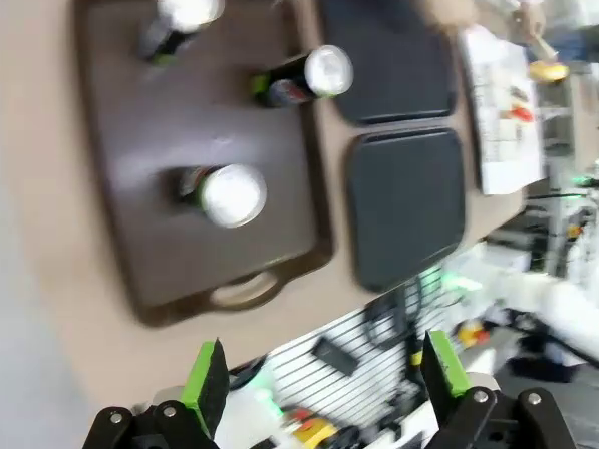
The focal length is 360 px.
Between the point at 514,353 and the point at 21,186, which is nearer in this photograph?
the point at 21,186

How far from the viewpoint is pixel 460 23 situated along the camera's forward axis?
0.682m

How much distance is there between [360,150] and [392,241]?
169 mm

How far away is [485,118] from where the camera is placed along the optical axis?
70.7cm

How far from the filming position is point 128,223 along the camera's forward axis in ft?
1.178

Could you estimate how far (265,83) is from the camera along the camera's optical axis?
393 mm

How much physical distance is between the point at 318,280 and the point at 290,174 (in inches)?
6.32

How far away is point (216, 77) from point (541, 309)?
934 mm

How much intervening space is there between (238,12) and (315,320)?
44.1 cm

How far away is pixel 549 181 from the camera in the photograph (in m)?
2.072

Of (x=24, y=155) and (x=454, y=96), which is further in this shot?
(x=454, y=96)

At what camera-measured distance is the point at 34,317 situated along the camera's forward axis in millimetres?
310

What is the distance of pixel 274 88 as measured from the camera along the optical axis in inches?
14.84

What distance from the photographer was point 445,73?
2.143 feet

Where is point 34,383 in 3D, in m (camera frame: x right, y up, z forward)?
(-0.308, -0.183, 0.313)

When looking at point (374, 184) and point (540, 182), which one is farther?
point (540, 182)

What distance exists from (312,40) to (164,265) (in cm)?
35.6

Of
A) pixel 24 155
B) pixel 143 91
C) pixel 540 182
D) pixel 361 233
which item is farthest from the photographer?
pixel 540 182

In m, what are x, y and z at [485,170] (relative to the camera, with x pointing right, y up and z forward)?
(0.415, 0.121, 0.738)

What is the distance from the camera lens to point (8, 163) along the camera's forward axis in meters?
0.275

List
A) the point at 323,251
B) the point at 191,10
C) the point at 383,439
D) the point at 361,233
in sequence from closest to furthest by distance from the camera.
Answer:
the point at 191,10, the point at 323,251, the point at 361,233, the point at 383,439

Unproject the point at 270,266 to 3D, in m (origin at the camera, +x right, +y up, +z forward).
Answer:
(-0.038, -0.054, 0.468)

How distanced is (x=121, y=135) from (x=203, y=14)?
0.515ft
